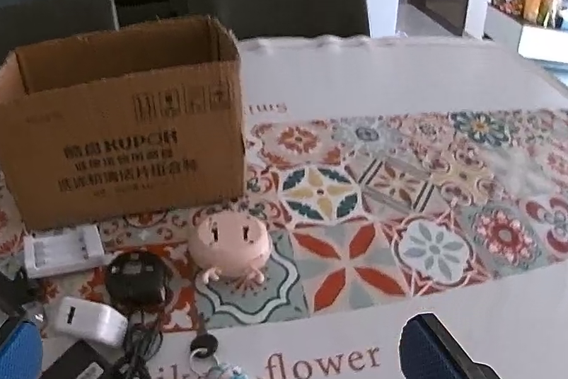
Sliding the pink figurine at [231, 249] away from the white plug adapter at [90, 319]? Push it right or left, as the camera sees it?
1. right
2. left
1. right
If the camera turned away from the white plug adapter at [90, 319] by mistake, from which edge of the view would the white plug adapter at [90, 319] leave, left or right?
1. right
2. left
2. left
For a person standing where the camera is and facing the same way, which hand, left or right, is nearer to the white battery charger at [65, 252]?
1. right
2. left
2. left
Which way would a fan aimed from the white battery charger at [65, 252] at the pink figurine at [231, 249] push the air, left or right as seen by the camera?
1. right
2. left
1. right
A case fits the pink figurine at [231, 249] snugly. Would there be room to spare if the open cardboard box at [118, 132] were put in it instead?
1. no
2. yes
1. no
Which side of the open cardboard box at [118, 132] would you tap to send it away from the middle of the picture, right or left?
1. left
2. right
2. right
